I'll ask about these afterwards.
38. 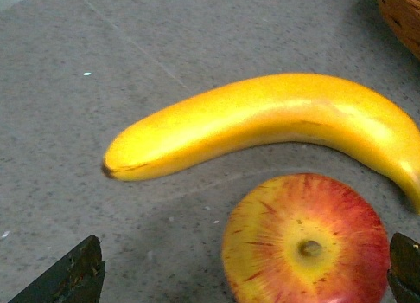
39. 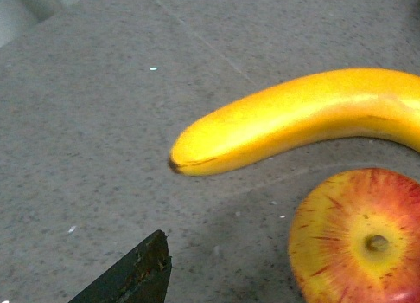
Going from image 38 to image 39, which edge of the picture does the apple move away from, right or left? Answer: Left.
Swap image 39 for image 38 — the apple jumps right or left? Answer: Left.
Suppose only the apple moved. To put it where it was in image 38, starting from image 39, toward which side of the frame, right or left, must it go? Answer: Left.
